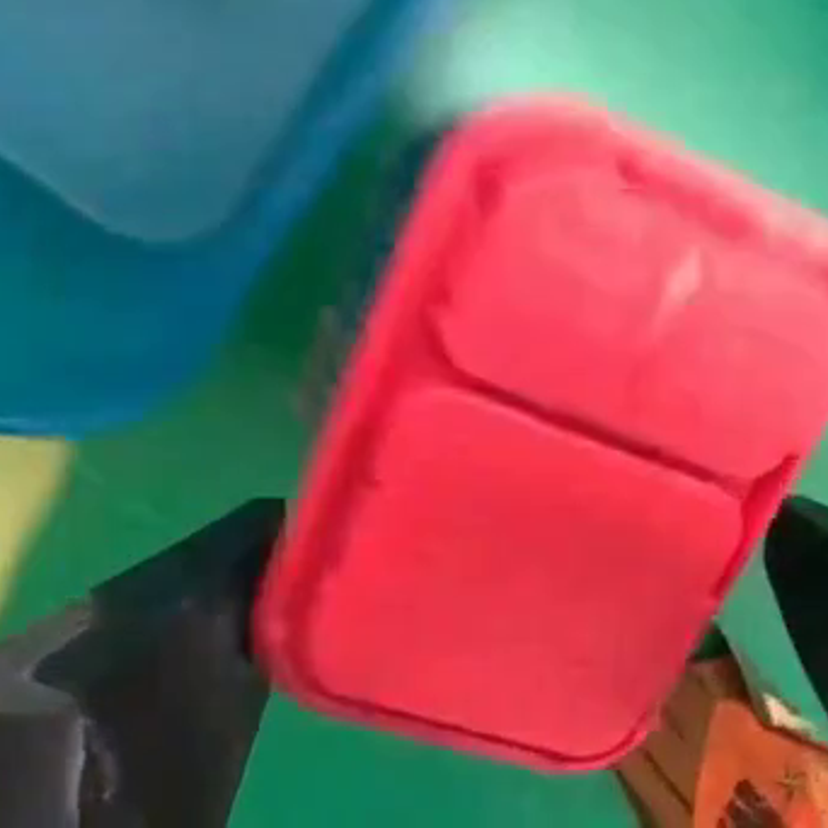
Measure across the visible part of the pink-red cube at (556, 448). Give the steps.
Physical span ≈ 6.1 cm
Edge pixels: (418, 739), (695, 157)
Span in pixels = √((695 − 418)² + (739 − 157)²) = 645 px
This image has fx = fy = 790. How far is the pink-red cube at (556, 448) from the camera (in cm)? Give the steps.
Distance = focal length × physical span / span in pixels = 790 × 6.1 / 645 = 7.5 cm
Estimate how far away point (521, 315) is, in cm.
6.5
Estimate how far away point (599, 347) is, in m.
0.067
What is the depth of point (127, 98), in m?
0.128
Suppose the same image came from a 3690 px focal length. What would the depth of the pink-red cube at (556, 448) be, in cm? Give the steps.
Distance = focal length × physical span / span in pixels = 3690 × 6.1 / 645 = 34.9 cm
